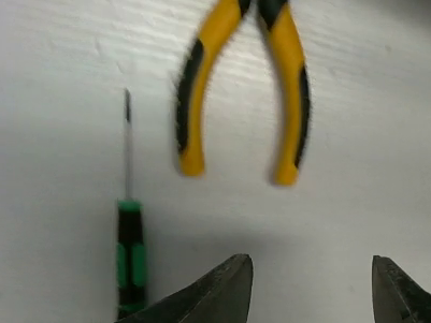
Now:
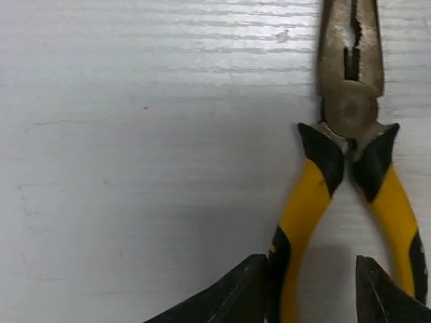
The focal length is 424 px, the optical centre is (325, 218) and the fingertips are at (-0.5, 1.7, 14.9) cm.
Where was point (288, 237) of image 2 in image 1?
[203, 45]
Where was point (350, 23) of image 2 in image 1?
out of view
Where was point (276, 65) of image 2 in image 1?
out of view
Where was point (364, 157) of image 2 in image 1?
out of view
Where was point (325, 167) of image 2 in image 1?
out of view
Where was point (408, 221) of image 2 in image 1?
[298, 51]
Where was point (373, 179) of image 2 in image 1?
[272, 12]
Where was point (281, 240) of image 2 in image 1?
[197, 49]
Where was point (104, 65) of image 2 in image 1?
out of view
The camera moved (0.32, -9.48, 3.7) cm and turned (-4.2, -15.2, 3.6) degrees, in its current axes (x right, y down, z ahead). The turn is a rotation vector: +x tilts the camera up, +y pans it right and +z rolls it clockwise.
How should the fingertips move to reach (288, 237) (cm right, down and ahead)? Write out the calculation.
Match in image 1: (203, 45)
Lens distortion: small
Corrected for the turn = (203, 45) rotated by (4.2, 15.2, -3.6) degrees = (305, 20)
Disparity in y = 20 - 237 = -217 px
Pixels from centre = 20 - 218 = -198 px
Depth = (focal length * move down - pixels from centre * move ahead) / disparity = (424 * (-9.48) - (-198) * 3.7) / (-217) = (-4019.52 - (-732.6)) / (-217) = -3286.92 / (-217) = 15.1 cm
Right of the camera = (x - centre x) * depth / focal length = (288 - 325) * 15.1 / 424 = -1.3 cm
Down from the camera = (y - centre y) * depth / focal length = (237 - 218) * 15.1 / 424 = 0.7 cm
From the fingertips = (right, down, depth) - fingertips = (-1.3, 0.7, 15.1) - (-0.5, 1.7, 14.9) = (-0.8, -1.0, 0.2) cm
Between the fingers? maybe
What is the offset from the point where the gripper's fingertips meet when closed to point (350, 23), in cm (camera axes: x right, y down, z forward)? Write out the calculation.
Match in image 1: out of view, so can't triangulate
Estimated depth: about 13.8 cm
Right of the camera = (x - centre x) * depth / focal length = (350 - 325) * 13.8 / 424 = 0.8 cm
Down from the camera = (y - centre y) * depth / focal length = (23 - 218) * 13.8 / 424 = -6.3 cm
From the fingertips = (right, down, depth) - fingertips = (0.8, -6.3, 13.8) - (-0.5, 1.7, 14.9) = (1.3, -8.0, -1.1) cm
Between the fingers? no
